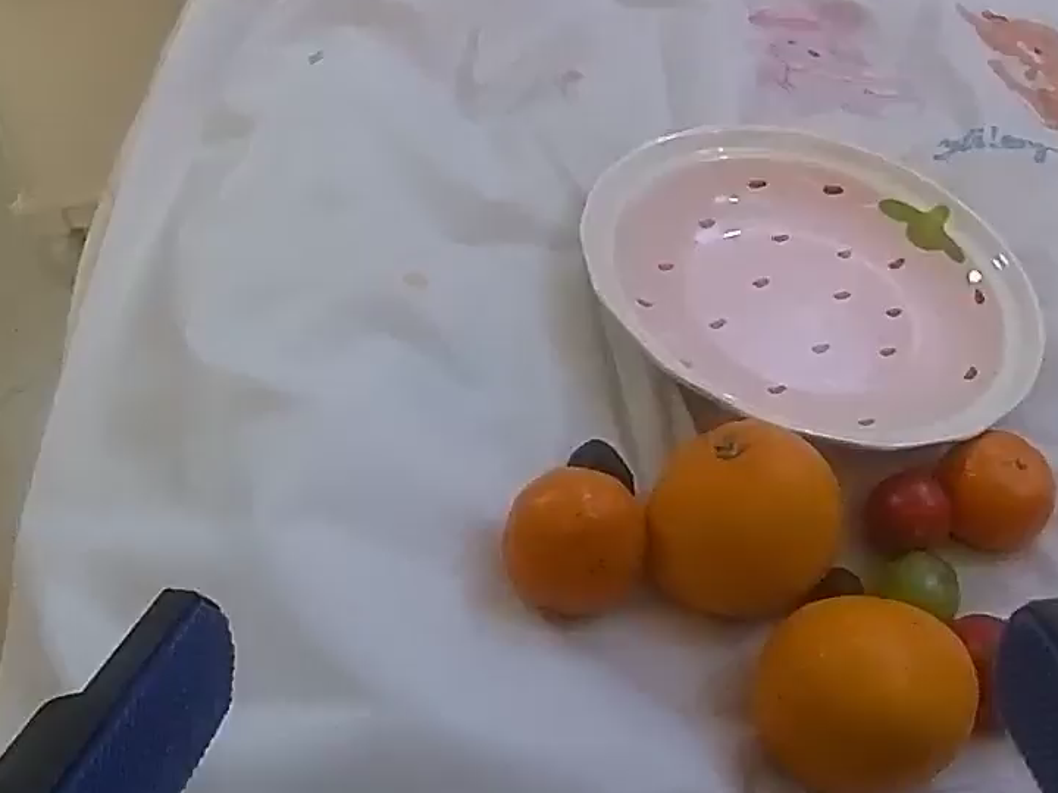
Q1. If a bug swapped left and right in a detector, which object would it wrongly call the left one, the small orange at (576, 530) or the big orange at (748, 504)?
A1. the big orange

Q2. If the two objects switched spots, which would shift left in the camera's view, the small orange at (576, 530) or the big orange at (748, 504)?
A2. the big orange

